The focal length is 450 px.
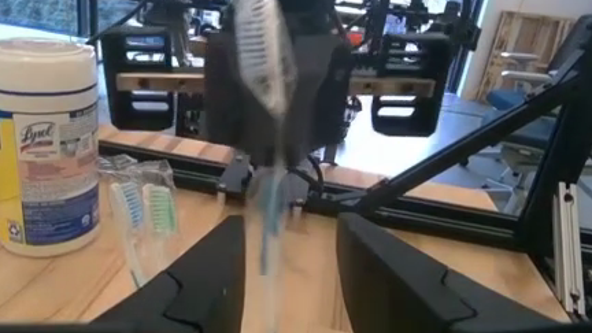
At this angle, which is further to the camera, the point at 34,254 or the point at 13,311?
the point at 34,254

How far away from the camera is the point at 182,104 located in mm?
251

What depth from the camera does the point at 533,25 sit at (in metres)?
4.347

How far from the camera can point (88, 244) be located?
0.485m

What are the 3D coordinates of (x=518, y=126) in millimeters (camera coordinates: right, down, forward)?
(269, -49, 563)

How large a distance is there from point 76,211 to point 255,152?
0.340m

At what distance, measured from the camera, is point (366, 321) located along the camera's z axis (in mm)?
89

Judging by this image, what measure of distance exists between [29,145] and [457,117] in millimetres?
4177

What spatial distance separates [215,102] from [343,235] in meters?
0.135

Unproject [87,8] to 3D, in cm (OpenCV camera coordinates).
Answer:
(-217.7, -164.2, 438.0)

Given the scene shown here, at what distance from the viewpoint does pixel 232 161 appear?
0.684 metres

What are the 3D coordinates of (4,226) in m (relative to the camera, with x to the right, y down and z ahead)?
(-0.304, 0.063, 0.437)

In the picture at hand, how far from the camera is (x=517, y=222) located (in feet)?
2.114

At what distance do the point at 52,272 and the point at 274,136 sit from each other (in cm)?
36.9

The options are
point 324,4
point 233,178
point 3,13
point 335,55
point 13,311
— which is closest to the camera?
point 335,55

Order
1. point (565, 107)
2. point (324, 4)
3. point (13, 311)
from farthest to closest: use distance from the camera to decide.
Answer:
point (565, 107), point (13, 311), point (324, 4)

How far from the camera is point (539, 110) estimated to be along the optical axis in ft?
1.816

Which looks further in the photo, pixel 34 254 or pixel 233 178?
pixel 233 178

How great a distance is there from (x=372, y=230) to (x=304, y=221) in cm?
52.3

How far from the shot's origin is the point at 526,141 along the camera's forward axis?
7.688 ft

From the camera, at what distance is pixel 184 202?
608 mm

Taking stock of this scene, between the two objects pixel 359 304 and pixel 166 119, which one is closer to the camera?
pixel 359 304

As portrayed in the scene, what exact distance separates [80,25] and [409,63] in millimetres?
5129
